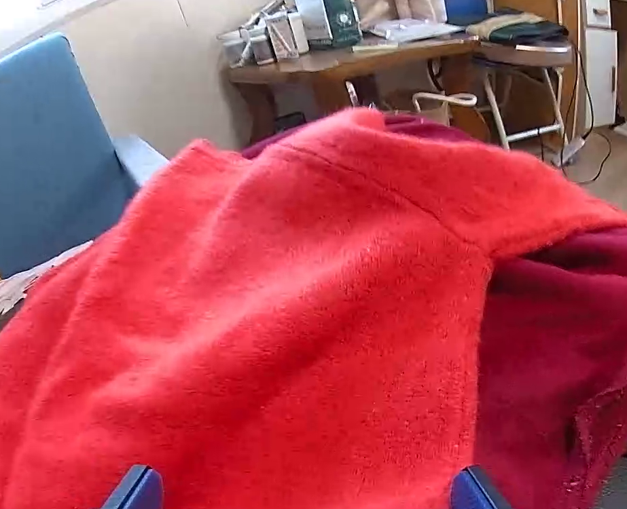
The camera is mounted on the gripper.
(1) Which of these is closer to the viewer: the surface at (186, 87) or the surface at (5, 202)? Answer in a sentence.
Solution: The closer one is the surface at (5, 202).
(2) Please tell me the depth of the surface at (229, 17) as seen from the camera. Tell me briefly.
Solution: Around 113.2 centimeters.
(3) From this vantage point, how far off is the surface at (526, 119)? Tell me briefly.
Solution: Maybe 147.2 centimeters.
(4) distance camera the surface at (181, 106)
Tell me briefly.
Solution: Estimated at 117.7 centimeters.
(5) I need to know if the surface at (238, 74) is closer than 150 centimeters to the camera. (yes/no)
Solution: yes
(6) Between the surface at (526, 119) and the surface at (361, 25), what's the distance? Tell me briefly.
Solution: About 80.4 centimeters apart.
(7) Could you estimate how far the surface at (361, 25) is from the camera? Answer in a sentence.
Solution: The surface at (361, 25) sits about 109.3 centimeters away.
